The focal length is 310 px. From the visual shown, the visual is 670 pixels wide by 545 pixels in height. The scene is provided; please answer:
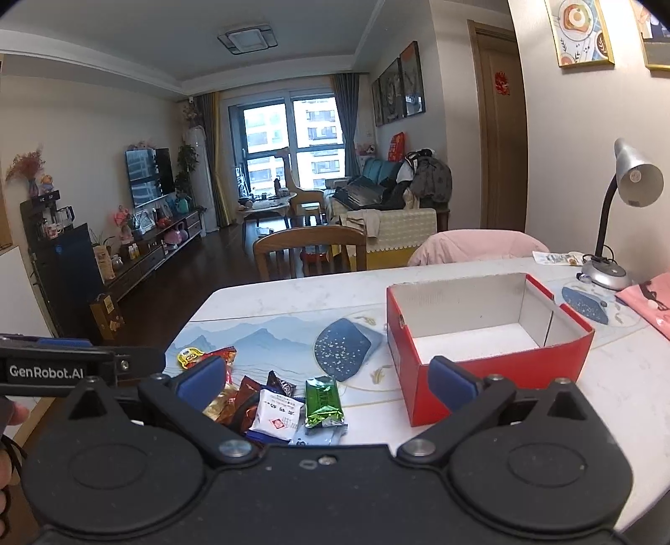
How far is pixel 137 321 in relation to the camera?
2.227m

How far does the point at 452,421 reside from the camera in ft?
0.215

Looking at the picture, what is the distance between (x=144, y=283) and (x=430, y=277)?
3089 millimetres

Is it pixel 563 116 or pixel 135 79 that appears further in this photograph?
pixel 135 79

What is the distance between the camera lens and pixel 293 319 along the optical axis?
2.152 ft

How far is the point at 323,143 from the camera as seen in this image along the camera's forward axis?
4763mm

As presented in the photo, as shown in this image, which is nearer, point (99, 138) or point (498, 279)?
point (498, 279)

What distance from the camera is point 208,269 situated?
3225 millimetres

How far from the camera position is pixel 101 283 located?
2042 millimetres

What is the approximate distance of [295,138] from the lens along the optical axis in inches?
185.21

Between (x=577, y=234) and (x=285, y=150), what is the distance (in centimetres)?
447.3

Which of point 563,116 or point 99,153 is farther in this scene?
point 99,153

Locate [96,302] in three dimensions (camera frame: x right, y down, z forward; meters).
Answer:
(-1.763, 0.124, 1.891)

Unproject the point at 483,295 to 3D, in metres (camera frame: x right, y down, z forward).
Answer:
(0.280, 0.017, 0.519)

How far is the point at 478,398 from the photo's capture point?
7.5 centimetres

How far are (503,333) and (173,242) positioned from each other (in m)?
3.846

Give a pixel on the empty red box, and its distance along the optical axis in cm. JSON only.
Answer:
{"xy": [490, 335], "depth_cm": 52.1}

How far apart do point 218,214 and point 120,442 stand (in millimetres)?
5252
